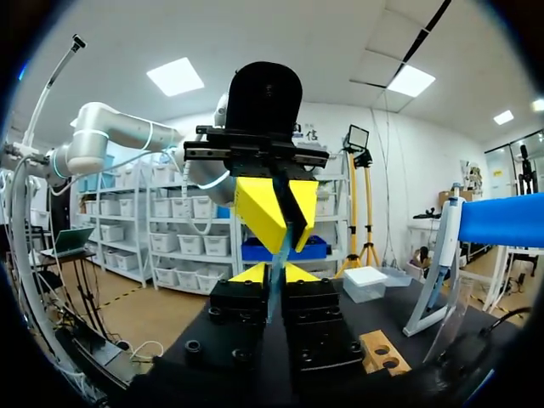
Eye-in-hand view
Camera-to-spot at (416, 112) range? Tell me briefly.
Roughly 2.17m.

Between the spot at (173, 259) and the spot at (313, 60), what's closest to the camera? Tell me briefly.
Should be the spot at (313, 60).

From the camera's point of view, is the spot at (141, 300) or the spot at (373, 147) farther away? Tell me briefly.
The spot at (373, 147), by depth.

